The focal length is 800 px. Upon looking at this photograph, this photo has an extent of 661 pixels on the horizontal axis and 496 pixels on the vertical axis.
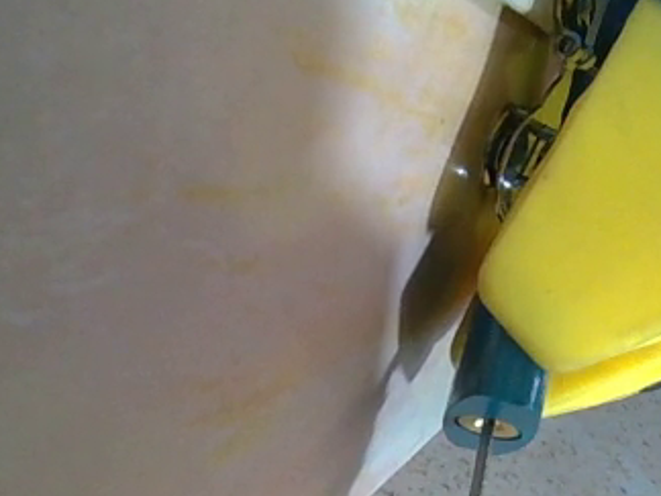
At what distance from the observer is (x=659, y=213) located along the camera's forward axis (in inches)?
3.13

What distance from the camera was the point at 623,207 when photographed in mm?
81

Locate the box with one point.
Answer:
(92, 256)

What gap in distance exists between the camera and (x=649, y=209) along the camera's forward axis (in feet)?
0.262

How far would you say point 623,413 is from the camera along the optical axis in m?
0.373

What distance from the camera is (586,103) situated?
0.084m

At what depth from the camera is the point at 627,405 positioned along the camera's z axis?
1.250 ft

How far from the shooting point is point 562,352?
8.4 cm

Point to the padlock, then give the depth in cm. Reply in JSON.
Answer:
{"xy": [496, 403], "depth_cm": 8.7}

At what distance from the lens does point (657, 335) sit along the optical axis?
0.081 m
